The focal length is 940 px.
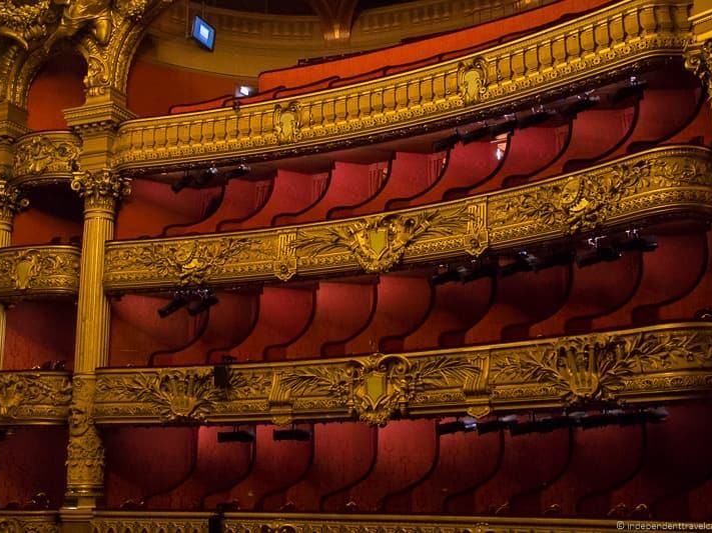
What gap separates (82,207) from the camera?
43.0ft

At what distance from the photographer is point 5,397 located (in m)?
11.4

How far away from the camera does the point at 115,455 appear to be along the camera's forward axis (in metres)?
11.4

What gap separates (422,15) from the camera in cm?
1425

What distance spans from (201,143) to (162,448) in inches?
150

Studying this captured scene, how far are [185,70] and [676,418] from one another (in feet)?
26.5

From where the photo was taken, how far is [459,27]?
13794mm

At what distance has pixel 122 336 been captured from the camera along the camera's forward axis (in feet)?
38.4

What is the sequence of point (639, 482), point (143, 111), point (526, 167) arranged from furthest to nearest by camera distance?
point (143, 111) > point (526, 167) > point (639, 482)

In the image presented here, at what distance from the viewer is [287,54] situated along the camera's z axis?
1446cm

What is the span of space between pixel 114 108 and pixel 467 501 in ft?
21.5

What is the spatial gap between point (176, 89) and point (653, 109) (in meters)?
6.65

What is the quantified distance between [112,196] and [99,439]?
3016 millimetres

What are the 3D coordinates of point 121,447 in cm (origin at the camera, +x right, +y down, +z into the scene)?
(-286, 221, 1147)

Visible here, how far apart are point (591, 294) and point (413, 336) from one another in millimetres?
2061

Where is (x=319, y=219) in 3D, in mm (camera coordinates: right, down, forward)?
(-421, -549, 11003)

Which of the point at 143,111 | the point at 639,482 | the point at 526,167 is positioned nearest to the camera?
the point at 639,482

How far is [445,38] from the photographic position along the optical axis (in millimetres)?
11218

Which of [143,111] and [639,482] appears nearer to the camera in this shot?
[639,482]

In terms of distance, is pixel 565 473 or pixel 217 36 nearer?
pixel 565 473

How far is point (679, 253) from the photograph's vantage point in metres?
9.13

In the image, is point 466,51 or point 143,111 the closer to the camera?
point 466,51

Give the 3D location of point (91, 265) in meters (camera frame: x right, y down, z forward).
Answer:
(-3.24, -0.01, 11.53)
